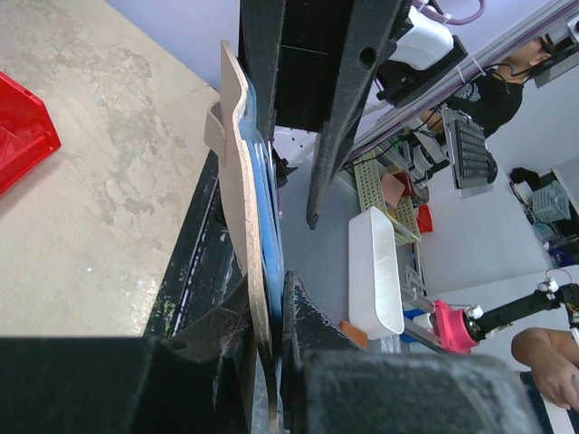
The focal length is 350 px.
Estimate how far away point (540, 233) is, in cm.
265.6
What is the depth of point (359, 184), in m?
1.093
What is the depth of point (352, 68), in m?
0.158
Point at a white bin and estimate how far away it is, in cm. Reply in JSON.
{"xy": [374, 296], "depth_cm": 76.4}
